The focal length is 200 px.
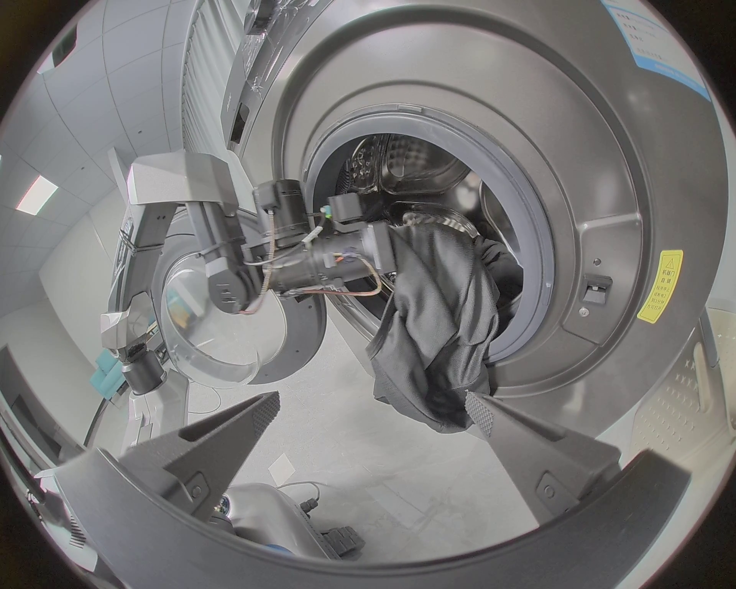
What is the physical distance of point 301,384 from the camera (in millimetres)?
769

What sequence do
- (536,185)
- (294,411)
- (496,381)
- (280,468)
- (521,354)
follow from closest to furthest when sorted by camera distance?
(536,185) < (521,354) < (496,381) < (280,468) < (294,411)

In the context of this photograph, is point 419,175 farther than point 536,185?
Yes

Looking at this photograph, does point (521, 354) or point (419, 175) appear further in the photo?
point (419, 175)

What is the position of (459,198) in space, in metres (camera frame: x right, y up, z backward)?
(0.192, 0.201, -0.372)

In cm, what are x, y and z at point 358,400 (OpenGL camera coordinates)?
(-3.1, -35.3, -61.3)

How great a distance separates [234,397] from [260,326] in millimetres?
785

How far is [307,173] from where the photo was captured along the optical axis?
218 millimetres

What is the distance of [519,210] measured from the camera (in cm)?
10.3

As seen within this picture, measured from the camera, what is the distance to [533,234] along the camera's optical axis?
0.10m

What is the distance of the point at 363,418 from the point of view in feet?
1.82

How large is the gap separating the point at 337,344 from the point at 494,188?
0.87 metres

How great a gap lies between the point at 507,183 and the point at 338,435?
688 millimetres

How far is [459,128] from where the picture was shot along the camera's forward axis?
3.78 inches

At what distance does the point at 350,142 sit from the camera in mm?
156

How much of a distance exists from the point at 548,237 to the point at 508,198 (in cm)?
3.7

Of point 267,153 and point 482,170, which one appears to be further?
point 267,153

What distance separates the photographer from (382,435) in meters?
0.49

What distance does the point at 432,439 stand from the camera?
42.8 cm

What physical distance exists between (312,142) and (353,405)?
682 mm

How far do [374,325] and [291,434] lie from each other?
21.54 inches

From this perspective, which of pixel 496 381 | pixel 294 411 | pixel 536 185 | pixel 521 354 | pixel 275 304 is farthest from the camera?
pixel 294 411

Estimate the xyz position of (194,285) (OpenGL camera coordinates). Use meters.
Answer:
(-0.334, 0.016, -0.308)
